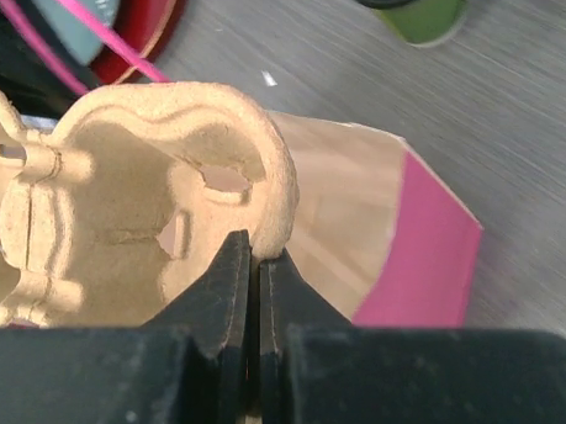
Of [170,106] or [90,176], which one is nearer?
[170,106]

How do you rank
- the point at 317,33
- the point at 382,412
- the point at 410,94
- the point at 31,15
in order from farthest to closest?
the point at 317,33 → the point at 410,94 → the point at 31,15 → the point at 382,412

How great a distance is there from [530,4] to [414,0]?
0.421 feet

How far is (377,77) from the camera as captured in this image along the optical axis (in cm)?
43.5

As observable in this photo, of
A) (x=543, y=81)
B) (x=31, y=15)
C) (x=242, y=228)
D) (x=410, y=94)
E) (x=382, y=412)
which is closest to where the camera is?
(x=382, y=412)

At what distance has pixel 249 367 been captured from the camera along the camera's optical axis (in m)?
0.088

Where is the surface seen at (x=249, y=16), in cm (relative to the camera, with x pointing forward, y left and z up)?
(51.1, 3.6, 21.1)

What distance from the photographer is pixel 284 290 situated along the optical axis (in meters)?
0.098

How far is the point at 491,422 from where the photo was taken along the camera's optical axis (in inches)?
1.22

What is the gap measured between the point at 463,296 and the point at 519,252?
0.055 metres

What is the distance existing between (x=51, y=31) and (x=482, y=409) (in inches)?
8.72

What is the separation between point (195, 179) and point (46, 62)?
0.089m

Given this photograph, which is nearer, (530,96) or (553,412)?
(553,412)

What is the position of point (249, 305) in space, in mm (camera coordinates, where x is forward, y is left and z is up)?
(95, 7, -18)

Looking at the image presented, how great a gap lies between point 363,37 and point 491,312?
0.263 m

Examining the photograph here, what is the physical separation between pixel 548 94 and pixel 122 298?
1.133ft

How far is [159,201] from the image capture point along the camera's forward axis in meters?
0.185

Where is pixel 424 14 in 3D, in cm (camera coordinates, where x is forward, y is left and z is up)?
(34.7, -10.3, 14.4)

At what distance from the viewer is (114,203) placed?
0.580 feet

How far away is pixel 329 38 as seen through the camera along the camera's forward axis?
1.517 ft

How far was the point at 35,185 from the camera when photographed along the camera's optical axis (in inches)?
6.54

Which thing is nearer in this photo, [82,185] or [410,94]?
[82,185]

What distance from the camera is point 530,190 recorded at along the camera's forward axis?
369 millimetres
